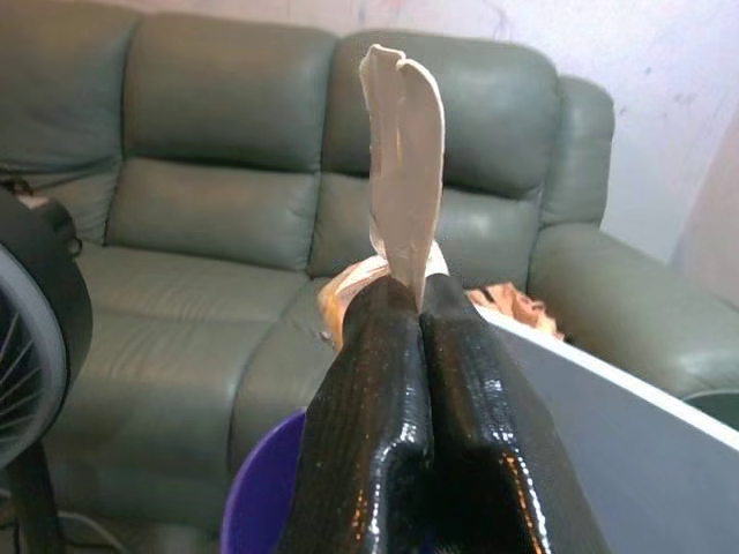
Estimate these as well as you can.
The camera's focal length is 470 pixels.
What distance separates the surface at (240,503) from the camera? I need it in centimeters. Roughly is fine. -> 37 cm
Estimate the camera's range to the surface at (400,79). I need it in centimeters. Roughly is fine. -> 8 cm
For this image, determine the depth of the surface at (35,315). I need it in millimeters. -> 326 mm
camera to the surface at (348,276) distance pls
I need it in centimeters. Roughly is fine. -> 11 cm
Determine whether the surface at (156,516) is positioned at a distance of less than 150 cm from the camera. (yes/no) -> yes
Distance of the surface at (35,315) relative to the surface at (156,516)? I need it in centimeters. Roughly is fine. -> 64 cm
